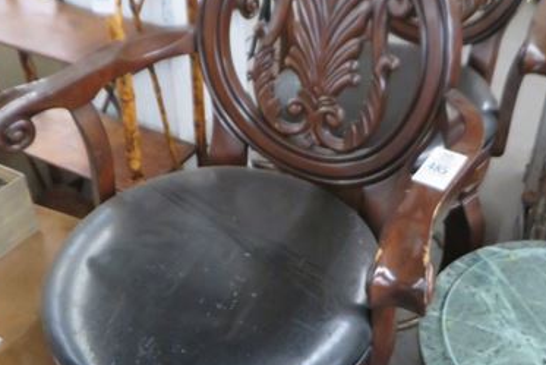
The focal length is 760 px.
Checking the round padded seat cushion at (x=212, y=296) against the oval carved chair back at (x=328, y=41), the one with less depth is the round padded seat cushion.
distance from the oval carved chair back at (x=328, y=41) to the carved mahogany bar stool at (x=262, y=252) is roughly 36.3 cm
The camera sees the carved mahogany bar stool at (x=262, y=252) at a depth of 112.6 cm.
